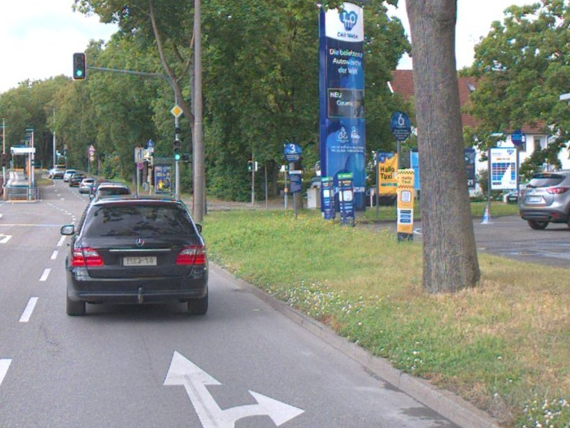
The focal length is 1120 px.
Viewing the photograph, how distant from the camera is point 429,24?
13072 mm

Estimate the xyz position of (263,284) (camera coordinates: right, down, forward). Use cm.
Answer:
(-33, 100, 1696)

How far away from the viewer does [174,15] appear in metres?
43.9

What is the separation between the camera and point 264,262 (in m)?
19.5

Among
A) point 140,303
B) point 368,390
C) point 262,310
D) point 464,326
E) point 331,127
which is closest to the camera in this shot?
point 368,390

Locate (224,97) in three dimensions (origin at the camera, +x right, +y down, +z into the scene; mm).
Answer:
(-2559, -4697, 47697)

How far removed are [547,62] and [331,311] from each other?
40328 mm

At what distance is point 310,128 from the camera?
47.0m

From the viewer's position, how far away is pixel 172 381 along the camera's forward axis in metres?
9.25

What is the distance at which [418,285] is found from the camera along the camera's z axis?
13.4 metres

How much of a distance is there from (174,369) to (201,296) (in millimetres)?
3155

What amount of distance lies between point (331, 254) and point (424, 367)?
10.6 metres

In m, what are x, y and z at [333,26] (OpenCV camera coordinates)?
(1.72, -6.42, 40.54)

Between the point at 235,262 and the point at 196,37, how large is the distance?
69.5 ft

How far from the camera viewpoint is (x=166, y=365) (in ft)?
33.5

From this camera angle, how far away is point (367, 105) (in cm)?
4426

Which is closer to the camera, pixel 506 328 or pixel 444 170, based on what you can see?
pixel 506 328

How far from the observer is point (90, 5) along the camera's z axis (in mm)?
41238

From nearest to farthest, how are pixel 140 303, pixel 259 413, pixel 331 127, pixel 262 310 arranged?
pixel 259 413, pixel 140 303, pixel 262 310, pixel 331 127

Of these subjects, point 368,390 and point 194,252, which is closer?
point 368,390

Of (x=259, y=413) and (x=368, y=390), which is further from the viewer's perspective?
(x=368, y=390)

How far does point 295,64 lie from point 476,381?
124ft

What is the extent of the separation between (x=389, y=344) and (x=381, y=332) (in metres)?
0.37
